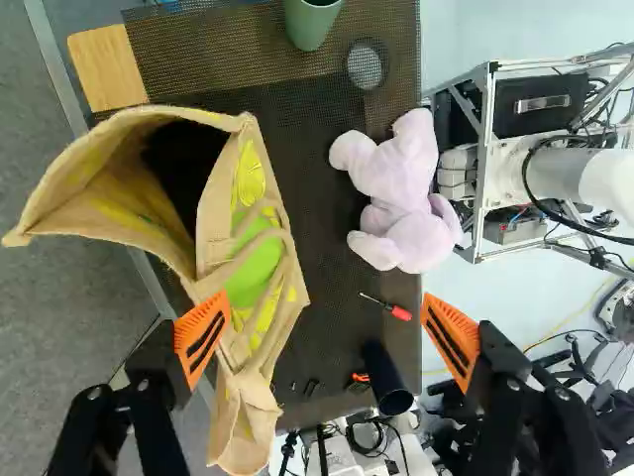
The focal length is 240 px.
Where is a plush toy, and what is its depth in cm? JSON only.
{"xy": [410, 232], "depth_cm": 40.4}
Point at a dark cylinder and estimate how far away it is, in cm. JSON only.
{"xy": [394, 399], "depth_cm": 58.0}
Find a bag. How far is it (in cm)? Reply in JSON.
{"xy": [100, 192], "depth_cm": 24.5}
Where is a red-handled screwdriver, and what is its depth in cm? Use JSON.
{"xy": [397, 311], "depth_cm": 65.0}
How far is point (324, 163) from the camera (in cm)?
49.7
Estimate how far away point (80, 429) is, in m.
0.085
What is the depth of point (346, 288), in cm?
61.5
